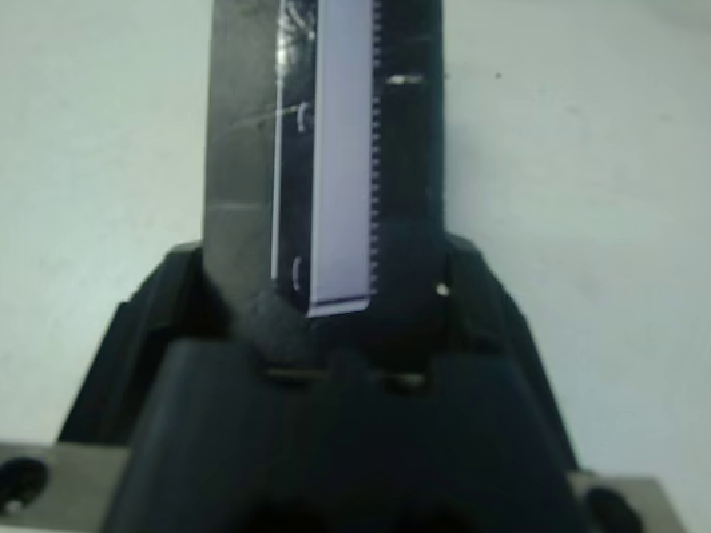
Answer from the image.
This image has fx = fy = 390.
Input: camera to pixel <516, 4> longer than camera to pixel <54, 182>? (yes/no)
Output: yes
Input: Which one's further back, pixel <417, 249> or pixel <36, 223>?
Output: pixel <36, 223>
Input: From the camera, how far is pixel <90, 147>?
Output: ~14.1 centimeters
Input: Let me know whether pixel <672, 345> is farther from the camera than 30 centimeters. (yes/no)
Output: no
Input: How far is pixel <26, 302> from where the picture was taken?
Output: ~11.3 centimeters
Input: Please give distance of pixel <417, 249> from pixel <672, 345>.
Output: ~8.6 centimeters
Input: How far do you reckon pixel <90, 147> is from pixel <54, 182>?
Output: ~1.9 centimeters
